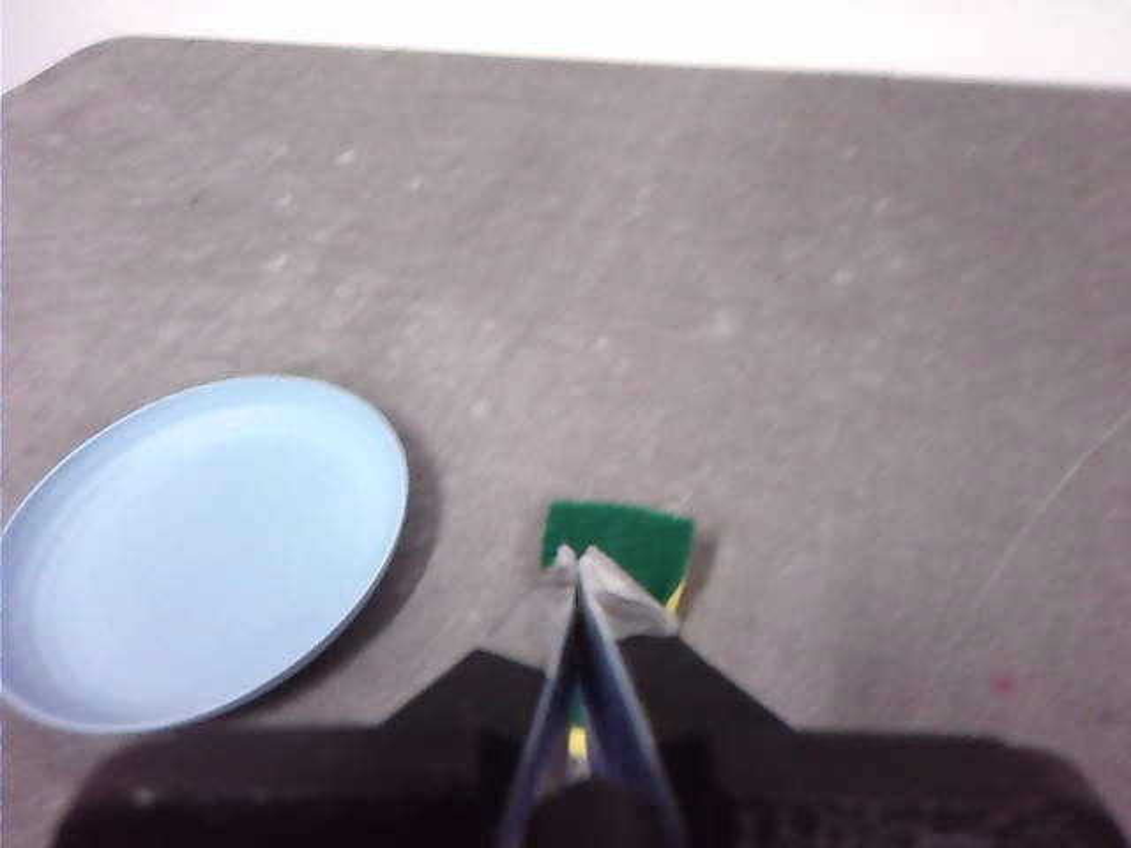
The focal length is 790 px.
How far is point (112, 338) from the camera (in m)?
0.539
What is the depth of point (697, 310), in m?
0.505
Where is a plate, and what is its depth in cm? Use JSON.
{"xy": [205, 543], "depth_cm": 40.5}
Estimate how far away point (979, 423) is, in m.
0.420
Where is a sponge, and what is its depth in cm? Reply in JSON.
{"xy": [645, 539], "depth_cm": 35.0}
